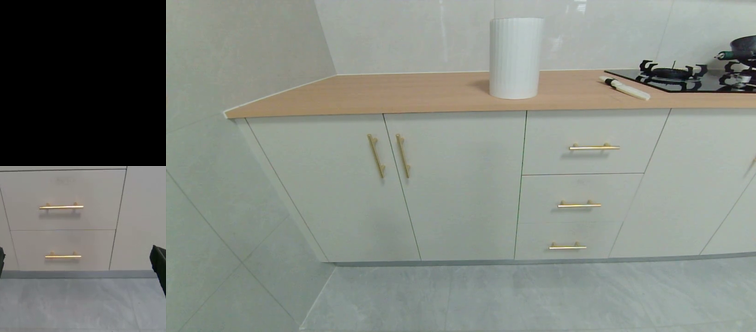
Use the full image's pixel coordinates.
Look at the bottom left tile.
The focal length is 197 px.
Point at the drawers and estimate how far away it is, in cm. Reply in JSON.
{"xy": [61, 200], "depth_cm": 70.6}
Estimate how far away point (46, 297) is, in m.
0.905
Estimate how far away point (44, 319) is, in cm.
83.2
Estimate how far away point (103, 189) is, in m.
0.677
